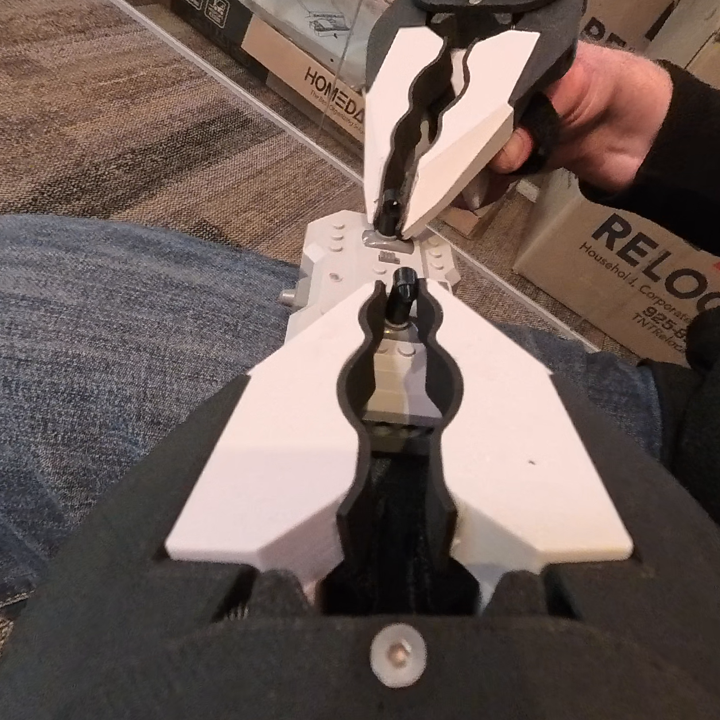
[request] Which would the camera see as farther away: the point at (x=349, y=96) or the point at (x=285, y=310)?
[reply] the point at (x=349, y=96)
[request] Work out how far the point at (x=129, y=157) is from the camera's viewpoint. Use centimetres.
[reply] 110.4 centimeters
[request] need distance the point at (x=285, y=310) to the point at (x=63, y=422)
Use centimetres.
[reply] 8.1 centimeters
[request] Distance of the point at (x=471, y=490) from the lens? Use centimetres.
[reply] 7.1 centimeters
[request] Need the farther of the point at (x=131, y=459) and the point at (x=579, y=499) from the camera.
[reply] the point at (x=131, y=459)
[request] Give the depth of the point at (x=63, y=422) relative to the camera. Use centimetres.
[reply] 15.8 centimeters
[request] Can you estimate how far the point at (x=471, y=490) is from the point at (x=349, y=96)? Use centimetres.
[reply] 139.7 centimeters
